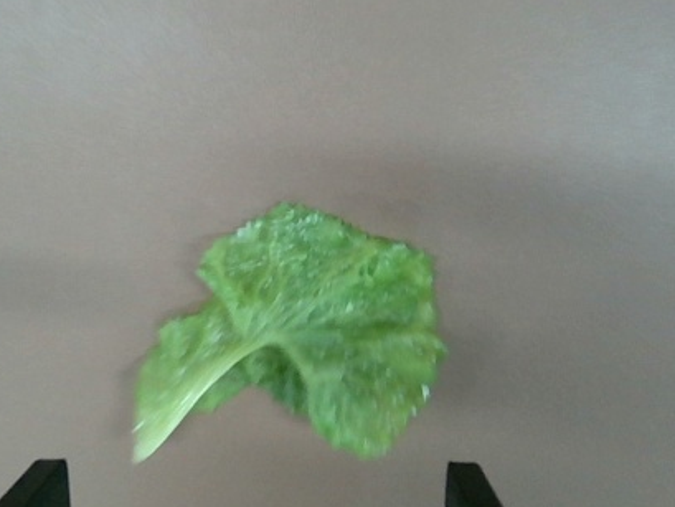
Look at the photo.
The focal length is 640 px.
Is the fingertip distance to the lettuce @ 311,341 shorter than 200 millimeters? Answer yes or no.
Answer:
Yes.
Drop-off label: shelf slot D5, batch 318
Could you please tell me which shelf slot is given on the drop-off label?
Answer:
The label gives shelf slot D5.
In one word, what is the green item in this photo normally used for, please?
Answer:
Eating
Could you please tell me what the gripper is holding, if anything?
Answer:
The gripper doesn't appear to be holding anything, as its two dark fingertips are apart at the bottom of the view.
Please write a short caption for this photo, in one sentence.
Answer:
A single green lettuce leaf lies on a plain, brownish-grey surface.
